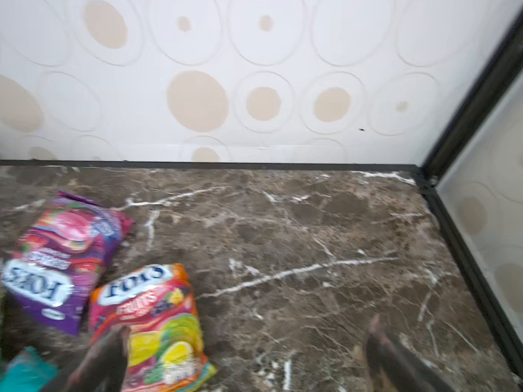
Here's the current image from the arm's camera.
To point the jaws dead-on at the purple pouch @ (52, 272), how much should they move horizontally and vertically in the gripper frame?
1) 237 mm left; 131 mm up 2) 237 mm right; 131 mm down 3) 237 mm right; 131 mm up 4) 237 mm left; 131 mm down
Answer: 4
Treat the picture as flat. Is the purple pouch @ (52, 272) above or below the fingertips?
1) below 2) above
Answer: 2
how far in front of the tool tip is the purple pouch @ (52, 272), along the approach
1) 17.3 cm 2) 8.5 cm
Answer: 1
